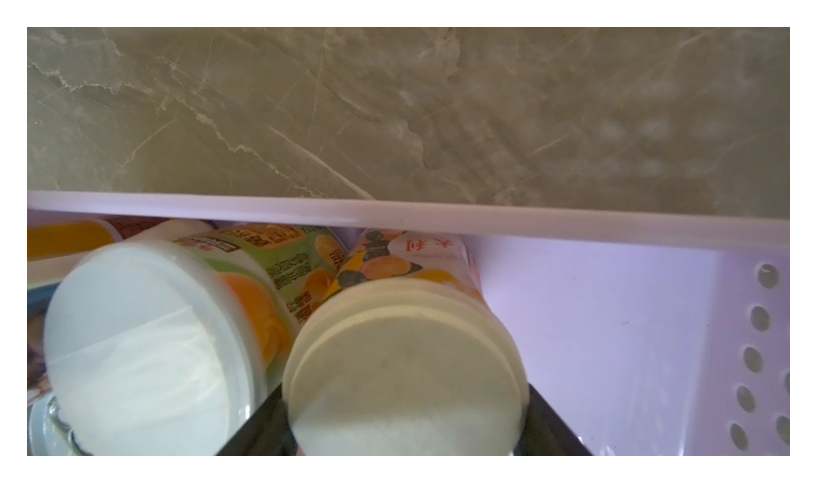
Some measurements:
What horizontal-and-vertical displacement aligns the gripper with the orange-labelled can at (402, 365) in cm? right by 0.1 centimeters, then up by 3.0 centimeters
